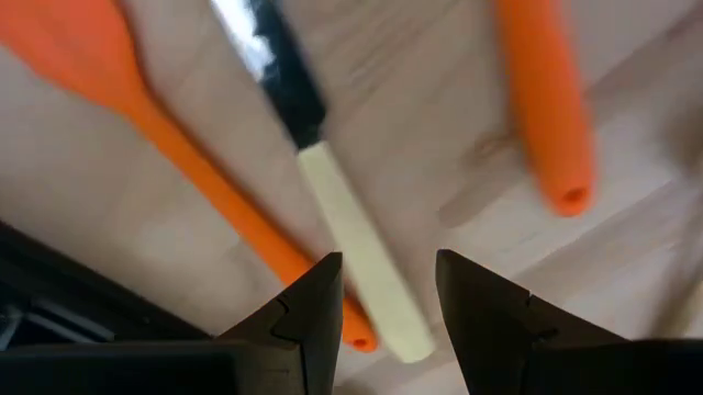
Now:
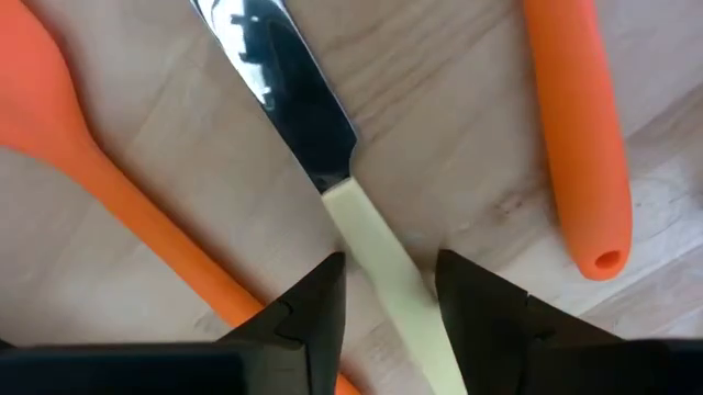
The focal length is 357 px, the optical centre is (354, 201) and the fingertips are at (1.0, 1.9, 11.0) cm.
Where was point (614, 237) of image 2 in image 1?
[579, 176]
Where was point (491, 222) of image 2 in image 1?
[472, 165]
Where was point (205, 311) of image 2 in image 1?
[235, 242]
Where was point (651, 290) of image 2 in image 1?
[623, 227]
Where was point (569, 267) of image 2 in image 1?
[543, 206]
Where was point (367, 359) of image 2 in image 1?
[365, 291]
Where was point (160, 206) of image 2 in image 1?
[199, 148]
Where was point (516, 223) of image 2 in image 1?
[494, 167]
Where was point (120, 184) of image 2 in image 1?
[168, 126]
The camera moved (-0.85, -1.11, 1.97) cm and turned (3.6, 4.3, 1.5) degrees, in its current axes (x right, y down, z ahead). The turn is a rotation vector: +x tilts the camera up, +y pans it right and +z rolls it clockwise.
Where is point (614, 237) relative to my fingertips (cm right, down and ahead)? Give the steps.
Match in image 1: (579, 176)
Lens distortion: small
Without the rotation = (579, 176) rotated by (-3.6, -4.3, -1.5) degrees = (542, 194)
Disparity in x = 542 - 614 = -72 px
Pixels from centre = 542 - 354 = 188 px
Depth = (focal length * move right - pixels from centre * move ahead) / disparity = (357 * (-0.85) - 188 * 1.97) / (-72) = (-303.45 - 370.36) / (-72) = -673.81 / (-72) = 9.4 cm
Right of the camera = (x - centre x) * depth / focal length = (614 - 354) * 9.4 / 357 = 6.8 cm
Down from the camera = (y - centre y) * depth / focal length = (237 - 201) * 9.4 / 357 = 0.9 cm
Offset = (right, down, depth) - fingertips = (6.8, 0.9, 9.4) - (1.0, 1.9, 11.0) = (5.8, -1.0, -1.6) cm
Between the fingers? no
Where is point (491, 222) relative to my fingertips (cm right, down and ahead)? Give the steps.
Match in image 1: (472, 165)
Lens distortion: small
Without the rotation = (472, 165) rotated by (-3.6, -4.3, -1.5) degrees = (442, 185)
Disparity in x = 442 - 491 = -49 px
Pixels from centre = 442 - 354 = 88 px
Depth = (focal length * move right - pixels from centre * move ahead) / disparity = (357 * (-0.85) - 88 * 1.97) / (-49) = (-303.45 - 173.36) / (-49) = -476.81 / (-49) = 9.7 cm
Right of the camera = (x - centre x) * depth / focal length = (491 - 354) * 9.7 / 357 = 3.7 cm
Down from the camera = (y - centre y) * depth / focal length = (222 - 201) * 9.7 / 357 = 0.6 cm
Offset = (right, down, depth) - fingertips = (3.7, 0.6, 9.7) - (1.0, 1.9, 11.0) = (2.7, -1.3, -1.3) cm
Between the fingers? maybe
